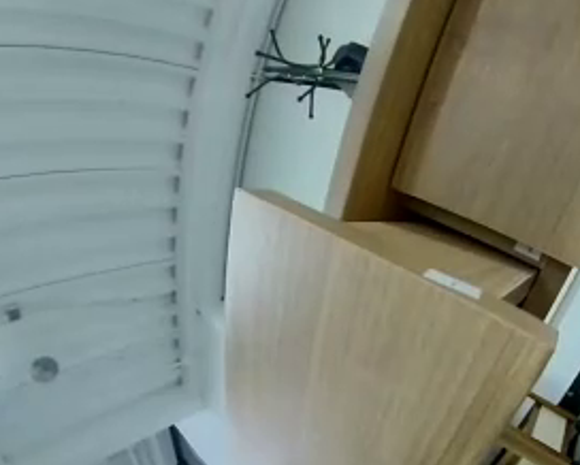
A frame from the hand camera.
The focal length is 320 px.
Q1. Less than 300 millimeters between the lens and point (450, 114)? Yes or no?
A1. Yes

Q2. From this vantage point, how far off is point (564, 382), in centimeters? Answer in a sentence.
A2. Point (564, 382) lies at roughly 75.0 centimeters from the camera.

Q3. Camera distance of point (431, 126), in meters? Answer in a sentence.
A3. From where the picture was taken, point (431, 126) is about 0.150 meters away.

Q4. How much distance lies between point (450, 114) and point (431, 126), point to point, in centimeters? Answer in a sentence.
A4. Taking depth into account, point (450, 114) and point (431, 126) are 1.1 centimeters apart.

